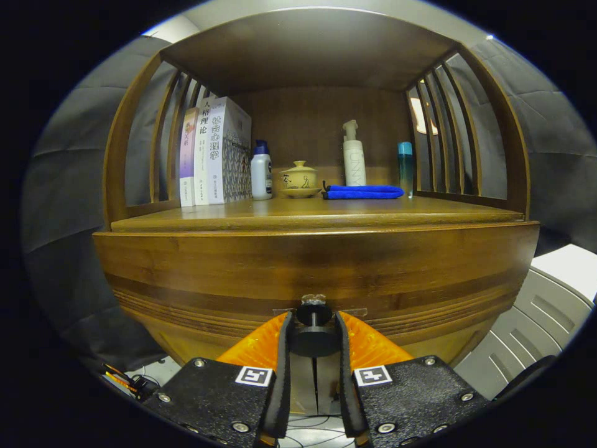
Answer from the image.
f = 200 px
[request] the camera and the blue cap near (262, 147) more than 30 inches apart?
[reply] No.
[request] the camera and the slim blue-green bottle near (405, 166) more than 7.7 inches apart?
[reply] Yes.
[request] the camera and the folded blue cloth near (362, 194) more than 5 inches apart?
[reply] Yes.
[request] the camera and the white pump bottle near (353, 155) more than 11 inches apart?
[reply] Yes.
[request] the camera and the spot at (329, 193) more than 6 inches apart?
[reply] Yes.
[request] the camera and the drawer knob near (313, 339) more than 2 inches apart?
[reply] Yes.
